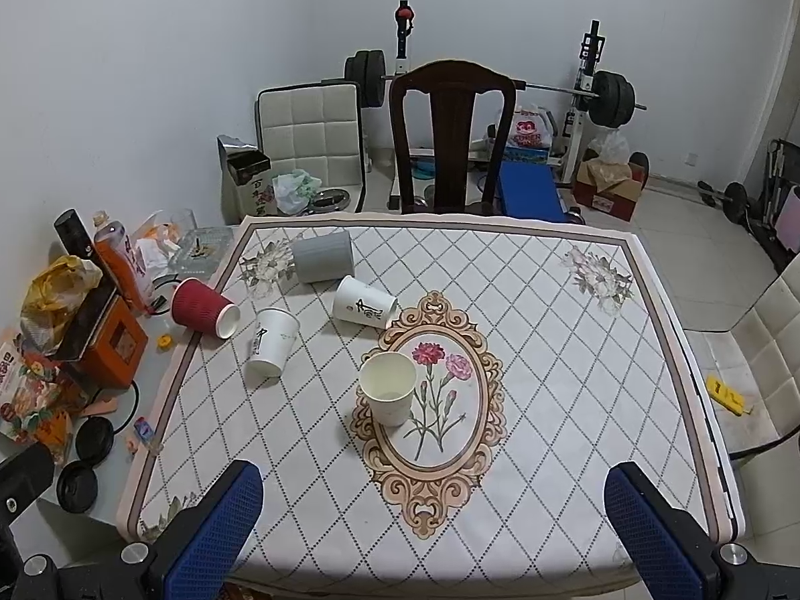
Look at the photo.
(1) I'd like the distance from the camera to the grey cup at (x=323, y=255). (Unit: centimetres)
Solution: It's 67.2 cm away.
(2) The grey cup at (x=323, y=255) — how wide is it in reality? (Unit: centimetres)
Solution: About 10.4 cm.
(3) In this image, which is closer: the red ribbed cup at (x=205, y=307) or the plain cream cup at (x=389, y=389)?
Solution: The plain cream cup is the nearer one.
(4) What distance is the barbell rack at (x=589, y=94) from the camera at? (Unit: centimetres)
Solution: About 175.6 cm.
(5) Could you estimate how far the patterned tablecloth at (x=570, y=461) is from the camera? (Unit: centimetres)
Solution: 52.4 cm.
